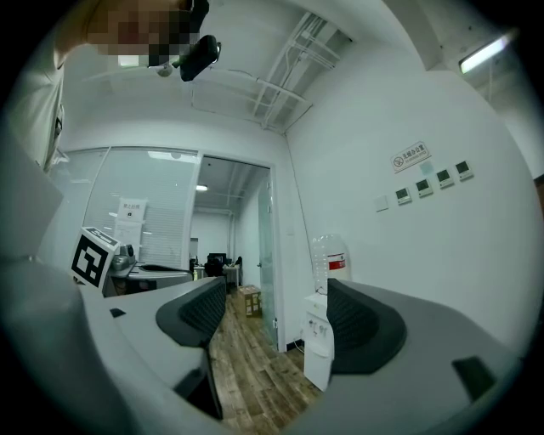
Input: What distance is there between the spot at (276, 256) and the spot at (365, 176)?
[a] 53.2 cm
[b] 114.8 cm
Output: b
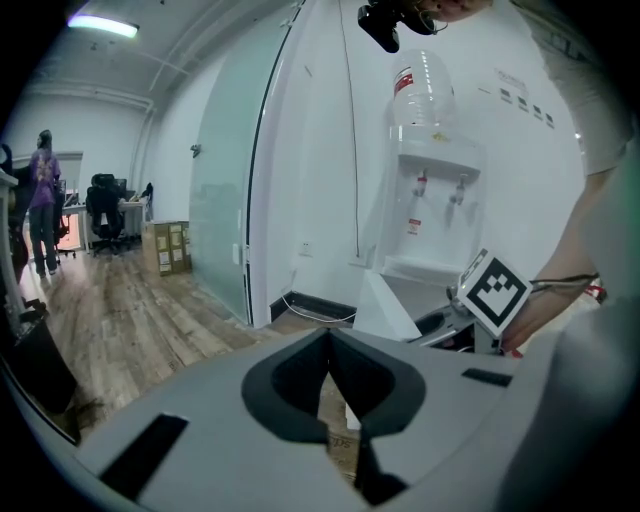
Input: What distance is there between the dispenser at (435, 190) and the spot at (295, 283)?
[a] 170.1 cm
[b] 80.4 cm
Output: b
